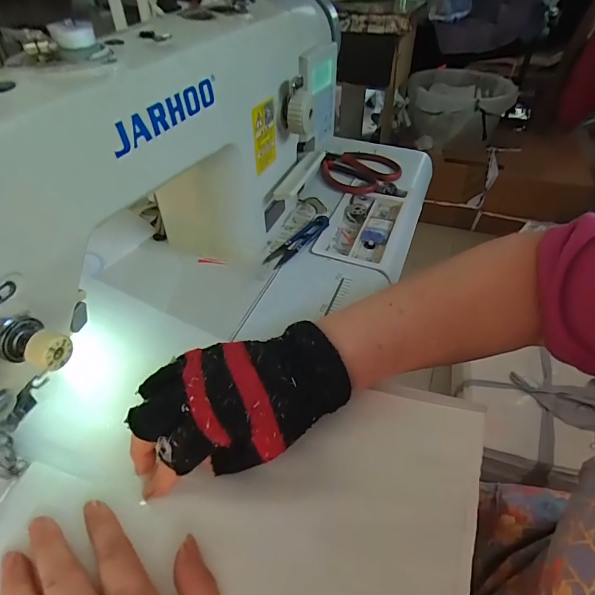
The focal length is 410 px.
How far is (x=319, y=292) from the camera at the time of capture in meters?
0.426

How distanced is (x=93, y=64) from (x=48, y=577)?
0.289m

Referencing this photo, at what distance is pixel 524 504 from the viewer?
37.6 cm

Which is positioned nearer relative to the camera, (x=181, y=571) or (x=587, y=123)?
(x=181, y=571)

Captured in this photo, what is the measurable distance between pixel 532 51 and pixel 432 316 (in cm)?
238.7

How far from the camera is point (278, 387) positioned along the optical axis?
26.7cm

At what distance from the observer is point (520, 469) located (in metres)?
0.910

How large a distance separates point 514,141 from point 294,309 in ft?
7.584

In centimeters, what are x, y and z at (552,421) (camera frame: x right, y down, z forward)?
(58.5, 28.5, 94.4)

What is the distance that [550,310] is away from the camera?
0.293 metres

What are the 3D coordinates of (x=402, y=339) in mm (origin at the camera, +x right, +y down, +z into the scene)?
(78, 31, 306)

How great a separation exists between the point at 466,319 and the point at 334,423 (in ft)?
0.437

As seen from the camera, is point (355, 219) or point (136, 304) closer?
point (136, 304)

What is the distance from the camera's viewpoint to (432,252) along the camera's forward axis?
1717 millimetres

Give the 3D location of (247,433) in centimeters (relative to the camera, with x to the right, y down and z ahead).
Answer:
(-3.1, 8.5, 25.6)

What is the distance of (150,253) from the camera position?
18.62 inches

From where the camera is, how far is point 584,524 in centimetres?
20.9

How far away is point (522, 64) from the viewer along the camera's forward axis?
205.6 cm

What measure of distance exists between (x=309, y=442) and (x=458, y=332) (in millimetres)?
144

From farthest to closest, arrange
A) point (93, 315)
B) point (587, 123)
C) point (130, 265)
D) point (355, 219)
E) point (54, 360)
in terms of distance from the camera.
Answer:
point (587, 123) > point (355, 219) > point (130, 265) > point (93, 315) > point (54, 360)

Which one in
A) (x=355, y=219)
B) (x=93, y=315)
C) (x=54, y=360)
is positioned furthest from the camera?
(x=355, y=219)

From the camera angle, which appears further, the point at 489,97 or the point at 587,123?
the point at 587,123

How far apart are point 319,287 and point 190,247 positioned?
6.17 inches
